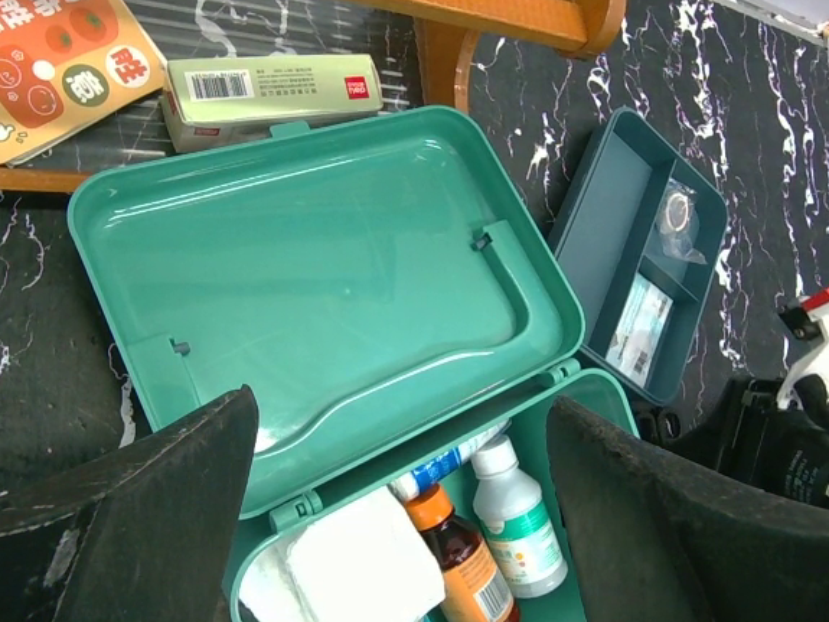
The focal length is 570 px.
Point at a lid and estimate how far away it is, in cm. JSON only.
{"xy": [359, 272], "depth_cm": 28.7}
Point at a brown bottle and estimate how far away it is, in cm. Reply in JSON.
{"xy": [480, 611], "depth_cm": 33.3}
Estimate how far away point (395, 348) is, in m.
0.280
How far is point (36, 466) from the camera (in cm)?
28.4
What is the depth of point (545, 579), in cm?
35.4
